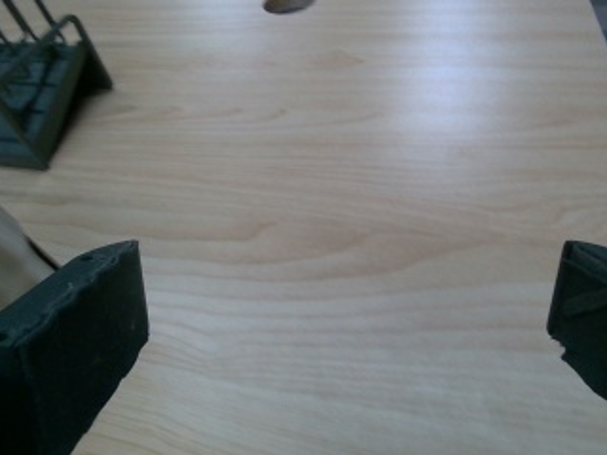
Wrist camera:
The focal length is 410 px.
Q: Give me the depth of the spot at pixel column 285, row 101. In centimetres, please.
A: ~29.1 centimetres
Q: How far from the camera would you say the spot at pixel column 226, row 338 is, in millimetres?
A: ~189 millimetres
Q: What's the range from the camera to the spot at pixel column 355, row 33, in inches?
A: ~13.2 inches
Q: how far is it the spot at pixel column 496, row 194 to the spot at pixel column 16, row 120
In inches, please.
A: ~11.6 inches
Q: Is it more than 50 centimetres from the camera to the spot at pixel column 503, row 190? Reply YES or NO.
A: NO
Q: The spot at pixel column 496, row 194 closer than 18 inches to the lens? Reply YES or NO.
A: YES
